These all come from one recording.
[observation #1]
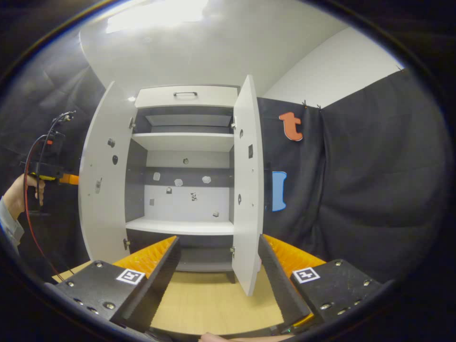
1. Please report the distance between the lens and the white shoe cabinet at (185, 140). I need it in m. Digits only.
0.688
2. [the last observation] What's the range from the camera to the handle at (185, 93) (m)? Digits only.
0.637
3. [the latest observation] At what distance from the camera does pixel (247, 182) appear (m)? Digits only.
0.440
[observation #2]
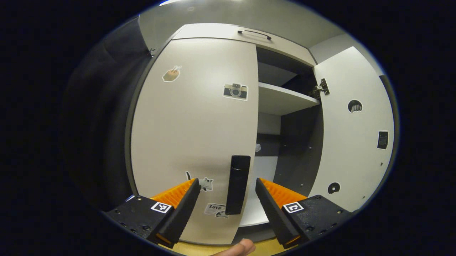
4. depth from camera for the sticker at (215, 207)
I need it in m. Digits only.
0.187
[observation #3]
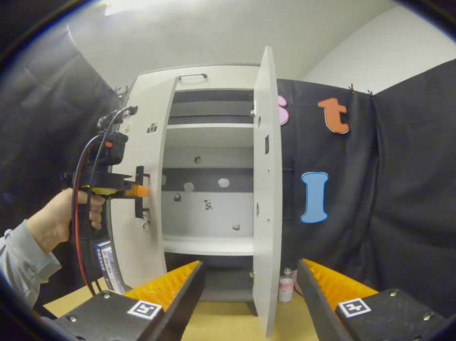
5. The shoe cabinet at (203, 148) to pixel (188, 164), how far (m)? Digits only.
0.115
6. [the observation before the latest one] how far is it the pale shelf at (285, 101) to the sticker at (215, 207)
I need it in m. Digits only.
0.379
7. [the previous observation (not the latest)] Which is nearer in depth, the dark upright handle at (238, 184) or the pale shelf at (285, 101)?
dark upright handle
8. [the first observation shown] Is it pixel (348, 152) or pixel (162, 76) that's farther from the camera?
pixel (162, 76)
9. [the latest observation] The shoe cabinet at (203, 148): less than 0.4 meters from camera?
No
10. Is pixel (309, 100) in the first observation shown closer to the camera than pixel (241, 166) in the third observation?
No
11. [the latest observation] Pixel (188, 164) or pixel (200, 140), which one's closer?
pixel (200, 140)
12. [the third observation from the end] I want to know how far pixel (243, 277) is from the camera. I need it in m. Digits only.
0.370
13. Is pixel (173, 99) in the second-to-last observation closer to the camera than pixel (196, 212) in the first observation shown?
Yes
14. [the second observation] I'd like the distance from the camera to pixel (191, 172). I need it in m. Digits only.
0.184
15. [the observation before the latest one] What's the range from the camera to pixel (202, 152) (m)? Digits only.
0.189
